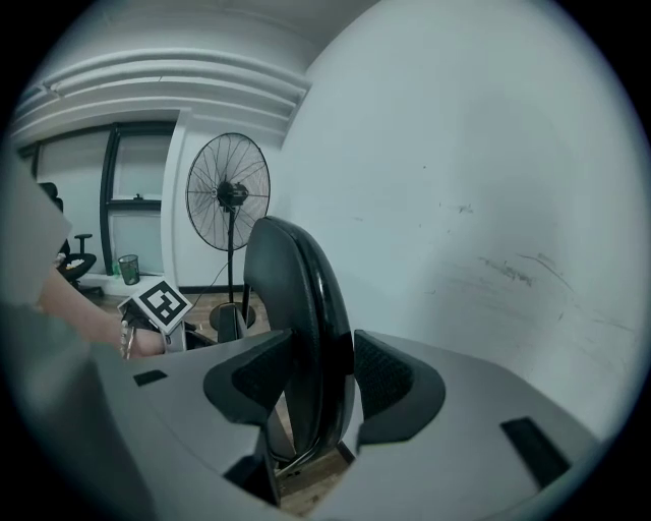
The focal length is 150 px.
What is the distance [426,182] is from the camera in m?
0.279

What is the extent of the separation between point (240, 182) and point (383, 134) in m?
0.920

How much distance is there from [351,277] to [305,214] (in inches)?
17.52

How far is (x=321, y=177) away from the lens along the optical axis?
25.24 inches

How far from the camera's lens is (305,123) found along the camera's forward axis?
84.5cm

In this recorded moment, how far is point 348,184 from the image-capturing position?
1.623 feet

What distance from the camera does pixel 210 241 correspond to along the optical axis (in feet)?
3.116

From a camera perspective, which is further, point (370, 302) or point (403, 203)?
point (370, 302)

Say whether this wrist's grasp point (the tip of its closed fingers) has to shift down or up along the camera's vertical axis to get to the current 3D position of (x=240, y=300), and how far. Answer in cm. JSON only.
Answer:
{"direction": "down", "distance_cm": 38.0}

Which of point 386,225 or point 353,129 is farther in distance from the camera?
point 353,129

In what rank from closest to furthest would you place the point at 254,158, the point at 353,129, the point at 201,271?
the point at 353,129 → the point at 254,158 → the point at 201,271

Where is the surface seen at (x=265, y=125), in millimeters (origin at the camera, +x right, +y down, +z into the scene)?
(-581, -1305, 1158)

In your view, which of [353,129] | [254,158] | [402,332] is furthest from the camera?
[254,158]

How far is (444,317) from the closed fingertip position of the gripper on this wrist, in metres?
0.285

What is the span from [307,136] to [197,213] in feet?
2.875

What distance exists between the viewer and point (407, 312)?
0.316 meters

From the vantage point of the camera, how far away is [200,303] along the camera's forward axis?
4.089 feet

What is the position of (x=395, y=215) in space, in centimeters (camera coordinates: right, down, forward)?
(17.0, -10.9, 34.9)

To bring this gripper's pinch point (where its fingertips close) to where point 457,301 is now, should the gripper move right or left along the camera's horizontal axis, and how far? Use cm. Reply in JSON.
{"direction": "right", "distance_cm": 25.2}

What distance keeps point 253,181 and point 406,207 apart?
0.966m

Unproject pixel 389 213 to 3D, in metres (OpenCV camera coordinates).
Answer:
(0.160, -0.118, 0.364)

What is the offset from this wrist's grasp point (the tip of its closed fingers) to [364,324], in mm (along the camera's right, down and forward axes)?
(120, 134, 313)

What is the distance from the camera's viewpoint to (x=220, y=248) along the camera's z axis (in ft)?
3.295

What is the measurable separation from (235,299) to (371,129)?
1762 millimetres

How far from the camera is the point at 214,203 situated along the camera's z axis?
0.879 meters

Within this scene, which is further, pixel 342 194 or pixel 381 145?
pixel 342 194

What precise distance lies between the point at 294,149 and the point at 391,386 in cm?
130.0
